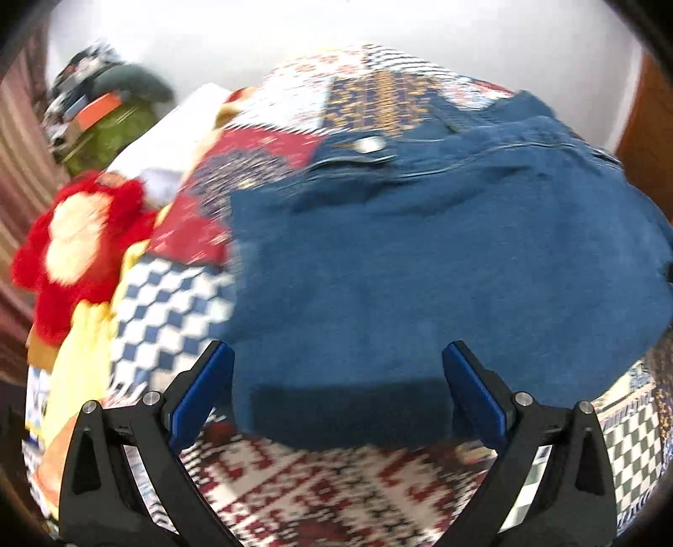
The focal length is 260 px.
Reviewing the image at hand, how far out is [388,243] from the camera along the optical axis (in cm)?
16.6

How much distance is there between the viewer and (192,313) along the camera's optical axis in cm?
16.0

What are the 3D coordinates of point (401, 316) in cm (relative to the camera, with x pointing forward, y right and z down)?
(14.2, 3.6, 2.5)

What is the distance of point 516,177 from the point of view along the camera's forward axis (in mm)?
159

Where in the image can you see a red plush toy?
[80, 240]

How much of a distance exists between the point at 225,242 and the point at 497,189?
223 mm

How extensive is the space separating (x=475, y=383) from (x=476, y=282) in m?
0.083

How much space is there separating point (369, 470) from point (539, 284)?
0.158 m

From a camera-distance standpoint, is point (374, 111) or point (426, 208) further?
point (374, 111)

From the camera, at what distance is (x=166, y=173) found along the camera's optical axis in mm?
394

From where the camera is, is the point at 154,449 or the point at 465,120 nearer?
the point at 154,449

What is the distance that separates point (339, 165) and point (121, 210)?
1.124ft

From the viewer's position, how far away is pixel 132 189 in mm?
301

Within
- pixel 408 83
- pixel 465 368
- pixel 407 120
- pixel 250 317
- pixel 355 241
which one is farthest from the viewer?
pixel 408 83

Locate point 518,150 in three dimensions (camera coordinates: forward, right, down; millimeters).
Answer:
(156, 148, -99)

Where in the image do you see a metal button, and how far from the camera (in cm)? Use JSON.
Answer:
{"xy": [370, 145], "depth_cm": 18.9}

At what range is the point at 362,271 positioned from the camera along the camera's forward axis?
0.158m

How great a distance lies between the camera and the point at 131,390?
11.7cm

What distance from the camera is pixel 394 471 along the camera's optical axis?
0.396ft
